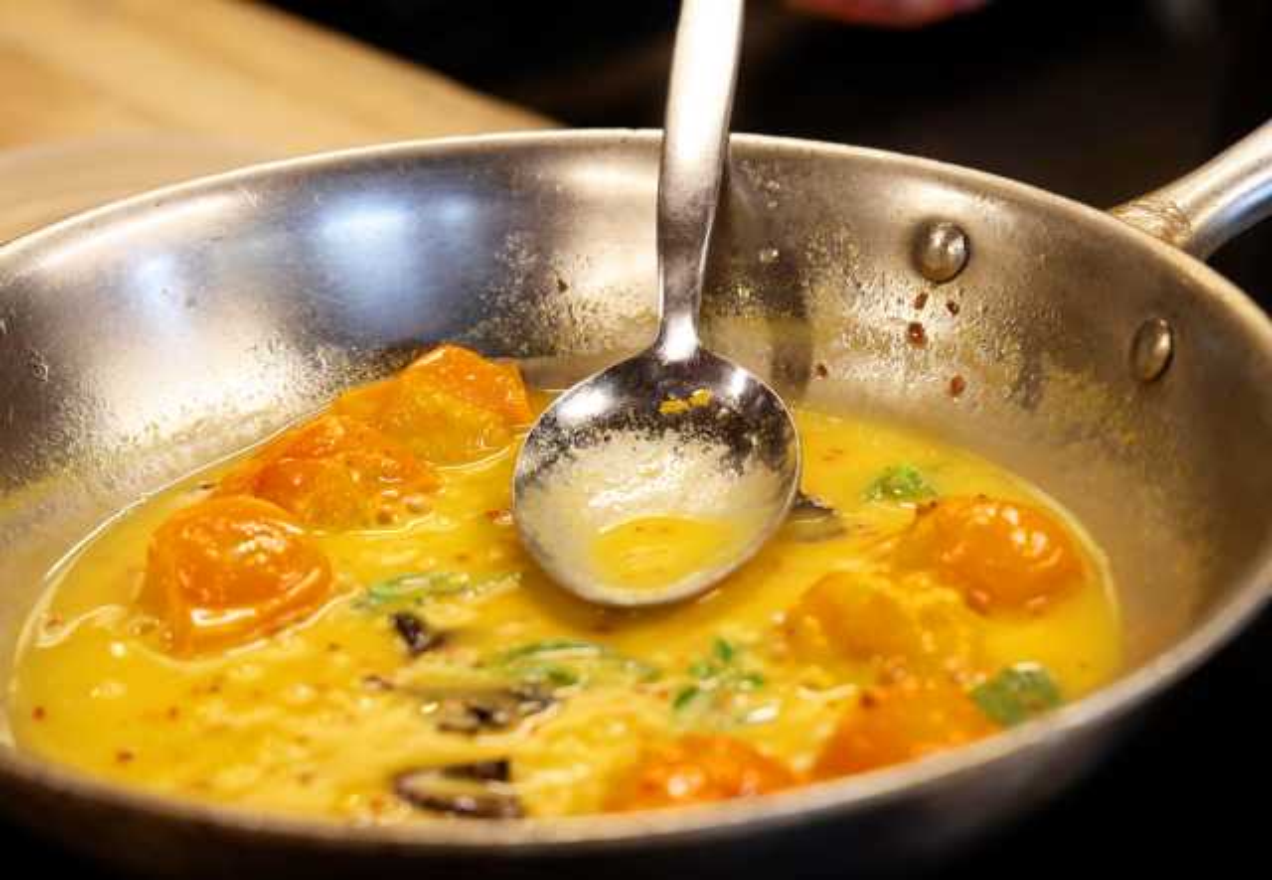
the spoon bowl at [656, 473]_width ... 58 millimeters
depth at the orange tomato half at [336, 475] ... 489 millimeters
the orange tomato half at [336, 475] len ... 41 millimeters
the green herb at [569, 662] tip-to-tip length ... 30 millimeters
